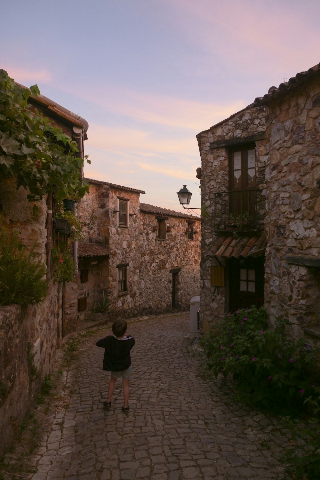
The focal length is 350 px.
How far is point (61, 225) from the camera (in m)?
6.68
